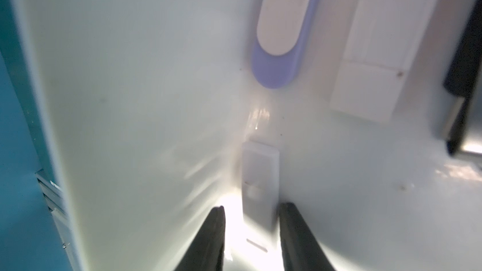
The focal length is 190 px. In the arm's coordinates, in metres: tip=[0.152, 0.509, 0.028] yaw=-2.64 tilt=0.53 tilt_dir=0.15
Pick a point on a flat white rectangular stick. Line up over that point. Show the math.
Flat white rectangular stick: at (375, 36)
Spot straight below the gripper: (249, 221)
Gap right in the picture ≈ 0.041 m
Gap up in the picture ≈ 0.079 m
Picture right, in the arm's axes = (cos(yaw), sin(yaw)) = (cos(-2.64), sin(-2.64)) = (-0.877, -0.481)
Picture up, in the arm's axes = (-sin(yaw), cos(yaw)) = (0.481, -0.877)
Move = gap right × picture right + gap up × picture up = 0.041 × (-0.877, -0.481) + 0.079 × (0.481, -0.877) = (0.002, -0.089) m
New position = tip + move = (0.152, 0.509) + (0.002, -0.089) = (0.154, 0.420) m
Distance to move = √(0.002² + (-0.089)²) = 0.089 m
Already lined up (within 0.02 m)? 0.089 ≥ 0.02, so no
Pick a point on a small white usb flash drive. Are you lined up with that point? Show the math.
Small white usb flash drive: at (260, 186)
Spot straight below the gripper: (249, 221)
Gap right in the picture ≈ 0.005 m
Gap up in the picture ≈ 0.020 m
Picture right, in the arm's axes = (cos(yaw), sin(yaw)) = (cos(-2.64), sin(-2.64)) = (-0.877, -0.481)
Picture up, in the arm's axes = (-sin(yaw), cos(yaw)) = (0.481, -0.877)
Move = gap right × picture right + gap up × picture up = 0.005 × (-0.877, -0.481) + 0.020 × (0.481, -0.877) = (0.005, -0.020) m
New position = tip + move = (0.152, 0.509) + (0.005, -0.020) = (0.157, 0.489) m
Distance to move = √(0.005² + (-0.020)²) = 0.021 m
Lined up (within 0.02 m)? 0.021 ≥ 0.02, so no
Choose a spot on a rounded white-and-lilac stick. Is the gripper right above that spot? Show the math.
Rounded white-and-lilac stick: at (286, 22)
Spot straight below the gripper: (249, 221)
Gap right in the picture ≈ 0.012 m
Gap up in the picture ≈ 0.085 m
Picture right, in the arm's axes = (cos(yaw), sin(yaw)) = (cos(-2.64), sin(-2.64)) = (-0.877, -0.481)
Picture up, in the arm's axes = (-sin(yaw), cos(yaw)) = (0.481, -0.877)
Move = gap right × picture right + gap up × picture up = 0.012 × (-0.877, -0.481) + 0.085 × (0.481, -0.877) = (0.030, -0.080) m
New position = tip + move = (0.152, 0.509) + (0.030, -0.080) = (0.182, 0.429) m
Distance to move = √(0.030² + (-0.080)²) = 0.085 m
Lined up (within 0.02 m)? 0.085 ≥ 0.02, so no
